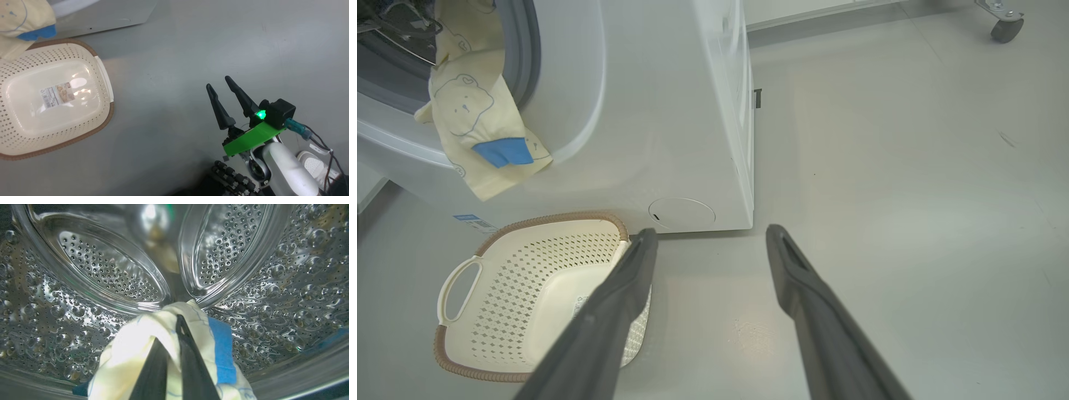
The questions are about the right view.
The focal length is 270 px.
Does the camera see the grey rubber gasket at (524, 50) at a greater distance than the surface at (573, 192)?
No.
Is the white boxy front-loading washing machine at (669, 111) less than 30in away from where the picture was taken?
Yes.
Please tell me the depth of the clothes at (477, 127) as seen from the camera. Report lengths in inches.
It's roughly 11.0in from the lens.
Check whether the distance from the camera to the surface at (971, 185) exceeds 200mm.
Yes.
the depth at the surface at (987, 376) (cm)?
Looks like 30.2cm.
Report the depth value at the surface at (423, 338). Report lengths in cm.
I'd say 55.3cm.
